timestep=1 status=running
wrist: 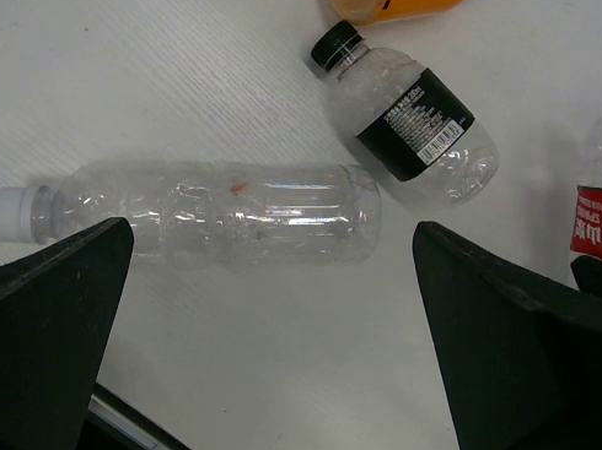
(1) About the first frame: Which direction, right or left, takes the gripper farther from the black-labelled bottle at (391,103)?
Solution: left
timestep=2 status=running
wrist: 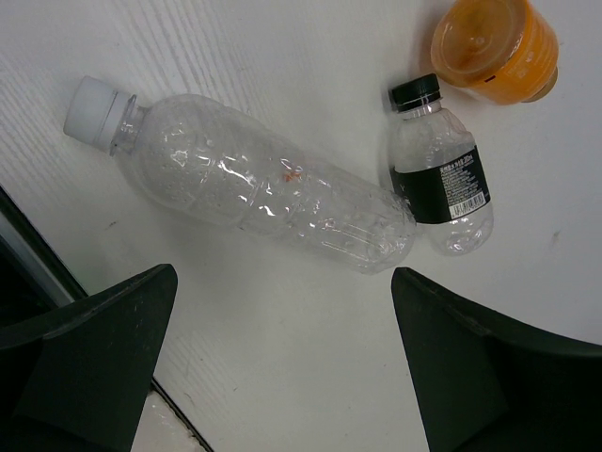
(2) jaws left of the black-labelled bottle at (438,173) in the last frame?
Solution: yes
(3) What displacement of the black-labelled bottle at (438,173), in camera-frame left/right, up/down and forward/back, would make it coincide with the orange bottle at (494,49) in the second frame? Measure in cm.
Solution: 2.6 cm right; 7.4 cm up; 2.6 cm back
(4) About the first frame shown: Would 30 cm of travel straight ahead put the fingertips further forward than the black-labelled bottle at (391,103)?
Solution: yes
